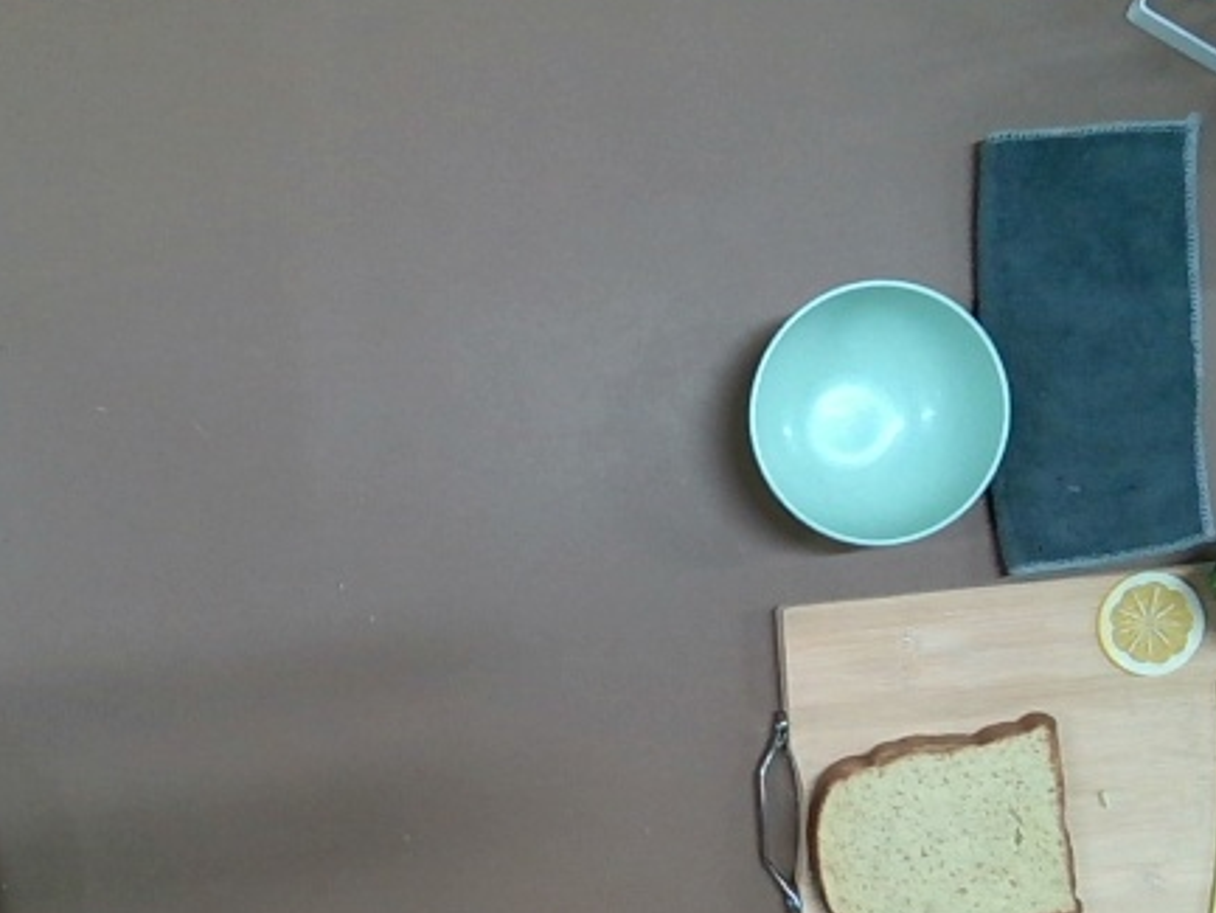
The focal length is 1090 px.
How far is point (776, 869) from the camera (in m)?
0.615
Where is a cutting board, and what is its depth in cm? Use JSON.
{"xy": [886, 670], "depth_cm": 59.9}
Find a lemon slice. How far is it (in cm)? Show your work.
Pixel: (1152, 622)
Opposite edges: (1099, 623), (1203, 623)
Apparent size = 1203 − 1099 = 104 px
True size ≈ 5.8 cm
Depth = focal length × true size ÷ apparent size = 1090 × 5.8 ÷ 104 = 60.8 cm
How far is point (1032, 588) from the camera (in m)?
0.597
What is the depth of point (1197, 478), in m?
0.601
